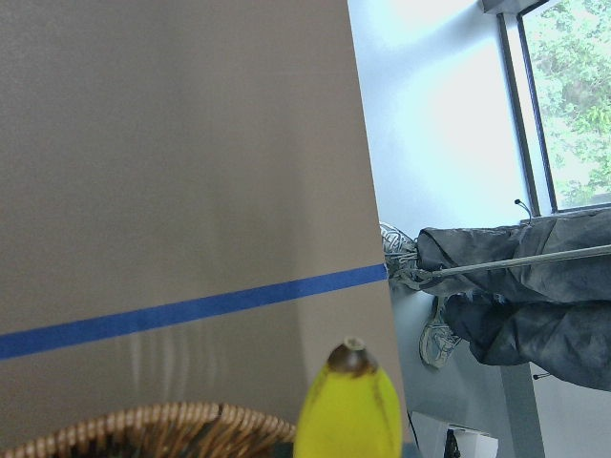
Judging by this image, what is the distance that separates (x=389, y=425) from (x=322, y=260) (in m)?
0.13

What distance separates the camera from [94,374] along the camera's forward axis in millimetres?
194

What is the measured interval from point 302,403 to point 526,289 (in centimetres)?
95.7

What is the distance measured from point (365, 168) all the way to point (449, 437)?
116.8 cm

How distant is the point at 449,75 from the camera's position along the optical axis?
153.5 cm

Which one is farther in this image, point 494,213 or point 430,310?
point 494,213

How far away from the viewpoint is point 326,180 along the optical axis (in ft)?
0.85

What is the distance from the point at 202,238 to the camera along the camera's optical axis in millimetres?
222

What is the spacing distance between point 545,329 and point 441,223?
48.4 centimetres

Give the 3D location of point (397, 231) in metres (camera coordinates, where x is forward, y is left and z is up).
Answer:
(1.295, -0.270, -0.012)

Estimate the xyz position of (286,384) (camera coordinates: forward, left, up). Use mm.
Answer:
(237, 10, -84)

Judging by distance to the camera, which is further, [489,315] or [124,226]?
[489,315]

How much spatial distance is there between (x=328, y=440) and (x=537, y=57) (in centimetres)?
193.4

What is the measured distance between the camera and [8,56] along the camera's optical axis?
18.9 centimetres

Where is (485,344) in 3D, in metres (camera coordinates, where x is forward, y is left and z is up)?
(1.199, -0.489, -0.320)

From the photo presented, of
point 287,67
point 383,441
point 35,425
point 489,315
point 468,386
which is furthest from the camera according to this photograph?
point 468,386

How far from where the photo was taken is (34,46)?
0.19 meters

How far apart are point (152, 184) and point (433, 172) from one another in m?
1.35

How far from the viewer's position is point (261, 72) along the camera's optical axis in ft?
0.81

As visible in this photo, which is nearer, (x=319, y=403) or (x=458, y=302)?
(x=319, y=403)

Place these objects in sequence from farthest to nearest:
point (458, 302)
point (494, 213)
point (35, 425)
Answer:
point (494, 213), point (458, 302), point (35, 425)

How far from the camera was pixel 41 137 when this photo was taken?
0.632 feet

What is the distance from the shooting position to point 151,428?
6.48 inches
